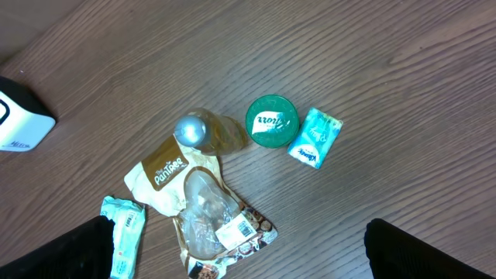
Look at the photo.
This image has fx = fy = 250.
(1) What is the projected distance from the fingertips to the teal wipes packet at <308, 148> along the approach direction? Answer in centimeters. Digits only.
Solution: 24.4
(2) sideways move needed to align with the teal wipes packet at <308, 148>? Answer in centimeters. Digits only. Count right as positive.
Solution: 8.7
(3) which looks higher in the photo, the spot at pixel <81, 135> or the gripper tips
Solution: the spot at pixel <81, 135>
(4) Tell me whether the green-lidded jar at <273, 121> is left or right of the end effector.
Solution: right
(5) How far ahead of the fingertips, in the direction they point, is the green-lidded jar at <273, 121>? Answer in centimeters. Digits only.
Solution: 20.9
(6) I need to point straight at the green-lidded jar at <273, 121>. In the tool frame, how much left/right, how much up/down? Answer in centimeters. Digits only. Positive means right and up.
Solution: (3.1, -3.4)
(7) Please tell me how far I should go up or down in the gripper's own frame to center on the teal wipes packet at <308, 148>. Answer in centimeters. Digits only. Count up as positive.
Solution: -8.8
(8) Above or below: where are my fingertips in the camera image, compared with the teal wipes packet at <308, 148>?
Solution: below
